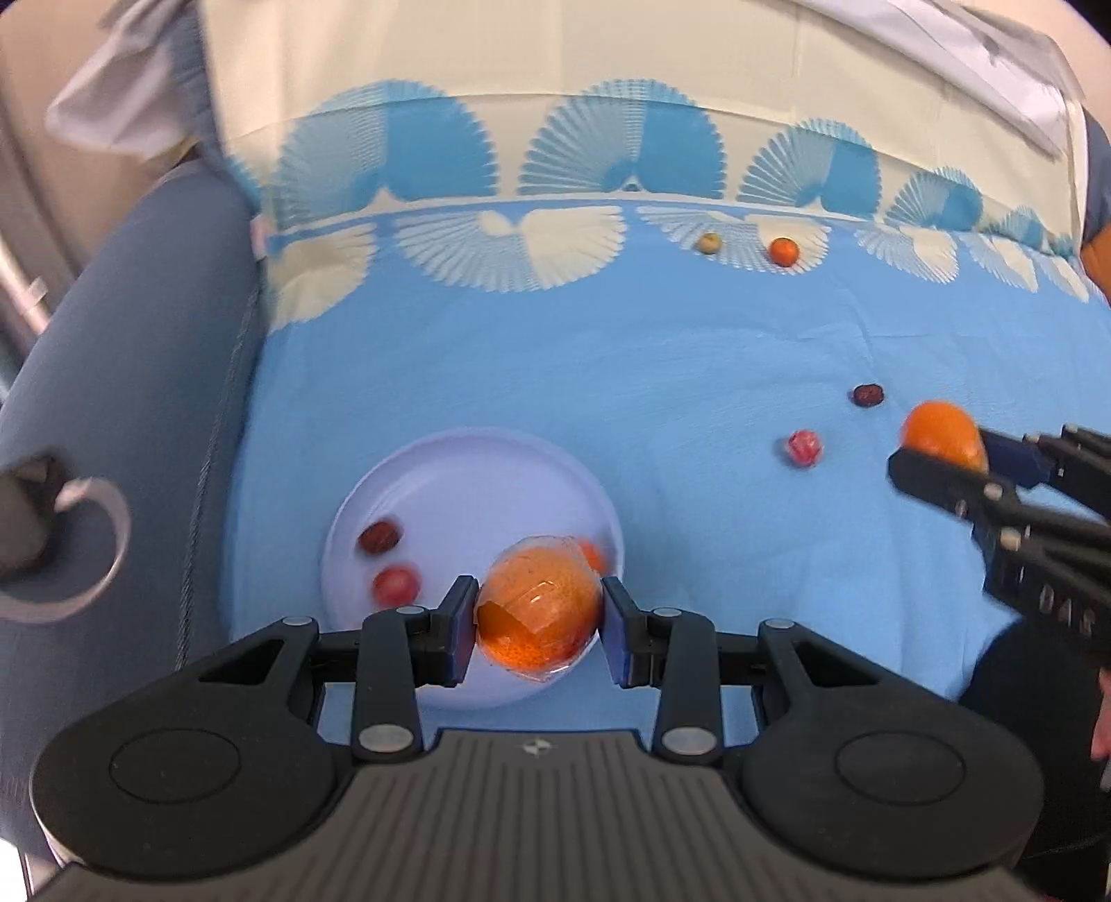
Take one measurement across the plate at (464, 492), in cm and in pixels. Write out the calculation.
True size: about 19.9 cm
Edges: (325, 545), (603, 490)
Size in the image = sqrt((603 - 325)^2 + (545 - 490)^2) = 283 px
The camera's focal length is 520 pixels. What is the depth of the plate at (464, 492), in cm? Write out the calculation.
Distance = focal length * true size / size in the image = 520 * 19.9 / 283 = 36.6 cm
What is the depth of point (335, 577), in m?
0.325
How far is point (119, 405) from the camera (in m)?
0.265
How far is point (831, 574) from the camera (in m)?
0.341
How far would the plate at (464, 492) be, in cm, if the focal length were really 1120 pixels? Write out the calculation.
Distance = focal length * true size / size in the image = 1120 * 19.9 / 283 = 78.8 cm
